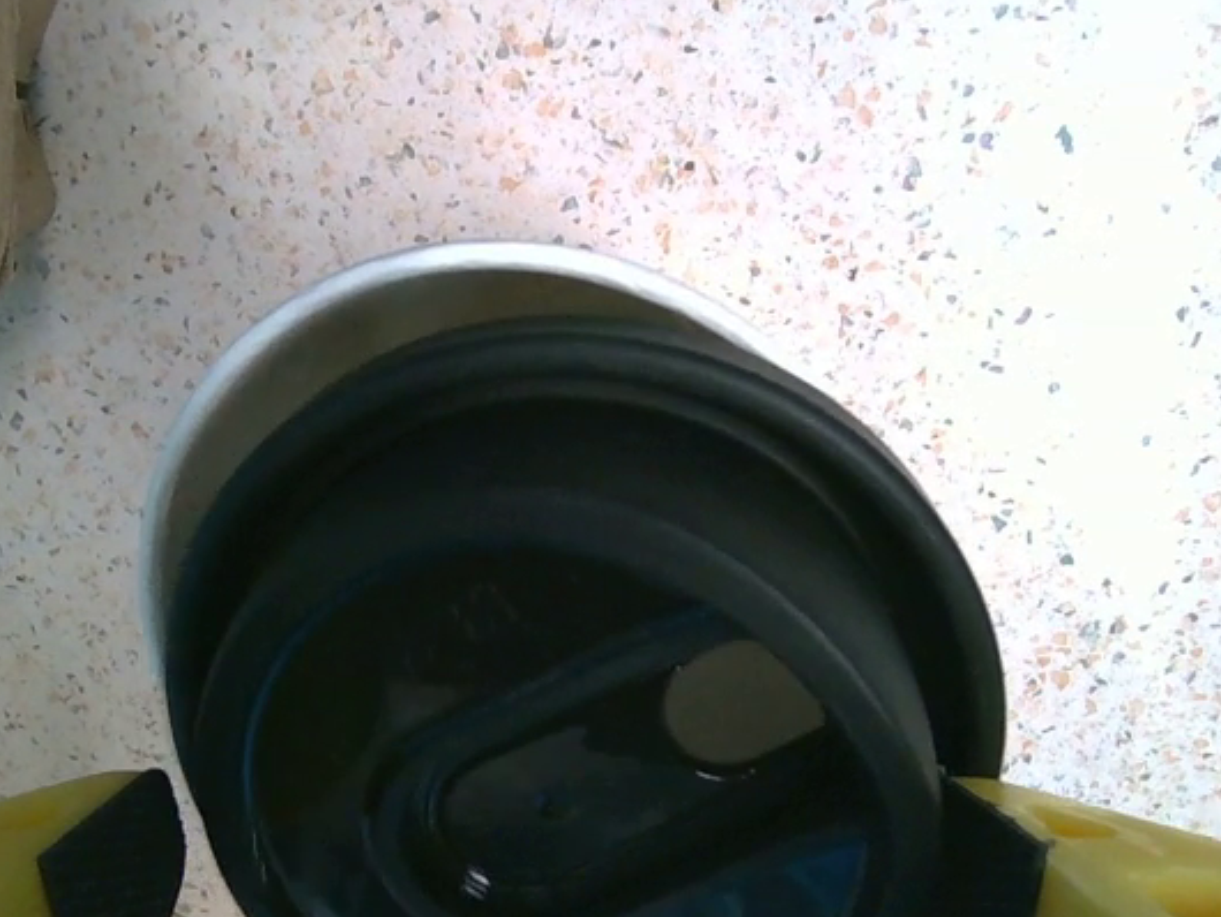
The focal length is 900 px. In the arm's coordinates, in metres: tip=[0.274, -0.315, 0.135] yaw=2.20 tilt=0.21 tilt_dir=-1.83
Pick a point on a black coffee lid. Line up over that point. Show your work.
Black coffee lid: at (584, 664)
Going straight down, the gripper lands at: (541, 821)
Error right in the image ≈ 0.004 m
Error up in the image ≈ 0.021 m
Image right, in the arm's axes = (cos(yaw), sin(yaw)) = (cos(2.20), sin(2.20)) = (-0.589, 0.808)
Image up, in the arm's axes = (-sin(yaw), cos(yaw)) = (-0.808, -0.589)
Move = error right × image right + error up × image up = 0.004 × (-0.589, 0.808) + 0.021 × (-0.808, -0.589) = (-0.019, -0.009) m
Target = tip + move = (0.274, -0.315) + (-0.019, -0.009) = (0.255, -0.324) m
Length of the move = √((-0.019)² + (-0.009)²) = 0.021 m
Already lined up (within 0.02 m)? 0.021 ≥ 0.02, so no
